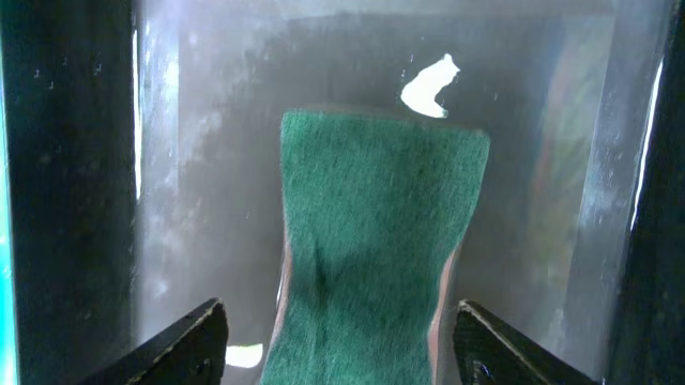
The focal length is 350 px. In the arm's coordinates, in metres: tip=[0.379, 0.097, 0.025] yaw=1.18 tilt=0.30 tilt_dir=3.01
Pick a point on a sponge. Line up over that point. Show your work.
Sponge: at (375, 235)
Where the gripper would land: (338, 316)
Gap right in the image ≈ 0.010 m
Gap up in the image ≈ 0.023 m
Image right, in the arm's axes = (cos(yaw), sin(yaw)) = (cos(1.18), sin(1.18)) = (0.381, 0.925)
Image up, in the arm's axes = (-sin(yaw), cos(yaw)) = (-0.925, 0.381)
Move = gap right · image right + gap up · image up = 0.010 · (0.381, 0.925) + 0.023 · (-0.925, 0.381) = (-0.017, 0.018) m
Goal = tip + move = (0.379, 0.097) + (-0.017, 0.018) = (0.362, 0.115) m
Distance to move = √((-0.017)² + 0.018²) = 0.025 m
Lined up before moving (within 0.02 m)? 0.025 ≥ 0.02, so no
